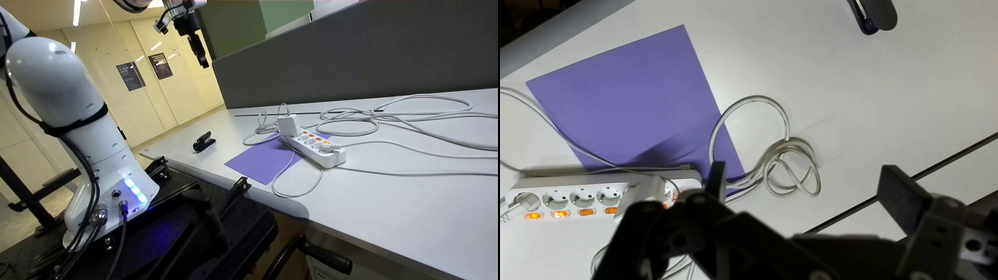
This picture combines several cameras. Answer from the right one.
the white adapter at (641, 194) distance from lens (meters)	0.447
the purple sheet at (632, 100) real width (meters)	0.247
